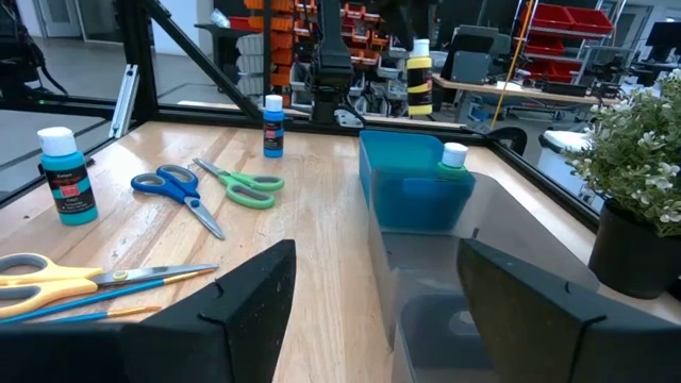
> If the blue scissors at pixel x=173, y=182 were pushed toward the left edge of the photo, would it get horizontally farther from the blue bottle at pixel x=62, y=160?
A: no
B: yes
A
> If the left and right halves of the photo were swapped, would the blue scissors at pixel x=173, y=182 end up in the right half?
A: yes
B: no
A
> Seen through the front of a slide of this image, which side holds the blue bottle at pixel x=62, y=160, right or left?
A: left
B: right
A
